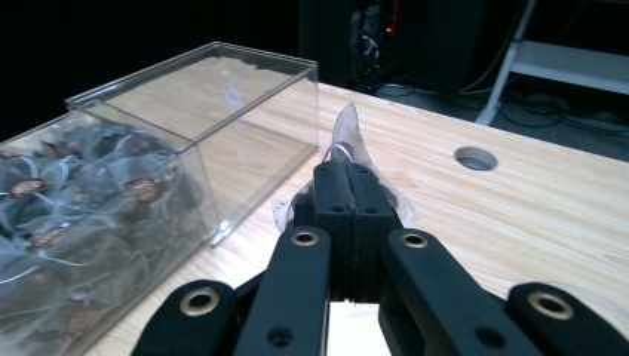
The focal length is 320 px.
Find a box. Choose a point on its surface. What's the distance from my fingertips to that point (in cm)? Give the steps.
Where the fingertips would meet: pixel (339, 196), depth ≈ 11.2 cm
Box: pixel (143, 174), depth ≈ 23.5 cm
Forward = object depth − fingertip depth = 23.5 − 11.2 = 12.3 cm
Right of the fingertips ≈ -13.4 cm
Down from the fingertips ≈ -0.9 cm
Distance = √(forward² + right² + down²) = √(12.3² + (-13.4)² + (-0.9)²) = 18.2 cm
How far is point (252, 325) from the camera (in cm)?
5.0
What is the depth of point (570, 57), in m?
1.471
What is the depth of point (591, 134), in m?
1.593
